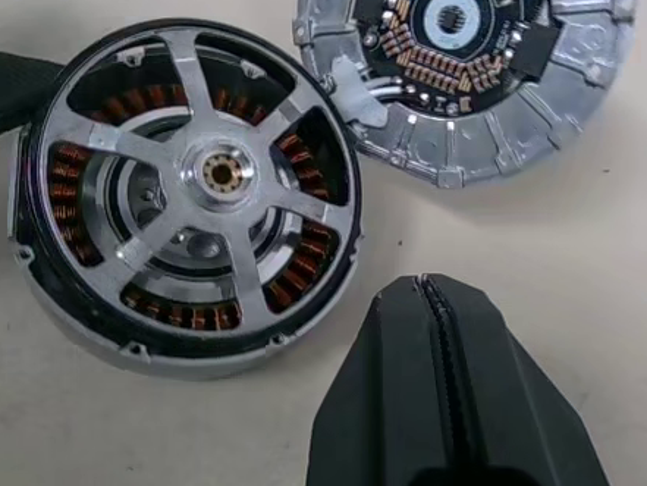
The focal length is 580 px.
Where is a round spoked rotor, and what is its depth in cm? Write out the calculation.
Location: (188, 206)
Opposite edges: (174, 371), (202, 22)
Span in the image = √((202 - 174)² + (371 - 22)²) = 350 px
Real span ≈ 8.6 cm
Distance from the camera = focal length · real span / span in the image = 580 · 8.6 / 350 = 14.3 cm
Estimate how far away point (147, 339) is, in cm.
13.7
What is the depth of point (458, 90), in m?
0.15
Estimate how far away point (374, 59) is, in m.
0.15
